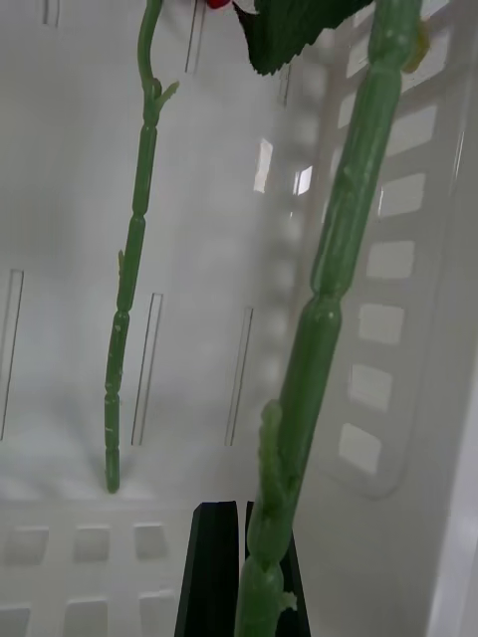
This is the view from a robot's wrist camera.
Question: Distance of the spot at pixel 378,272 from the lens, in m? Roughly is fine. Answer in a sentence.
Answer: Looking through the camera, the spot at pixel 378,272 is about 0.16 metres away.

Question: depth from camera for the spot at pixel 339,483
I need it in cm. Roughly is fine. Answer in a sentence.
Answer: The spot at pixel 339,483 sits 16 centimetres from the camera.

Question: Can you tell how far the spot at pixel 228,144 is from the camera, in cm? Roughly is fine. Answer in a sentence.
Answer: The spot at pixel 228,144 appears at a camera distance of 19 centimetres.

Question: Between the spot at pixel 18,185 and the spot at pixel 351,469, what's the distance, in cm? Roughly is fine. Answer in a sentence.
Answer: Between the spot at pixel 18,185 and the spot at pixel 351,469, the distance is 18 centimetres.

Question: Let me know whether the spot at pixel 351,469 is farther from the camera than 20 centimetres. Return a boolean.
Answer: False

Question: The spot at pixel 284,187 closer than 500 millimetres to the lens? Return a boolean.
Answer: True

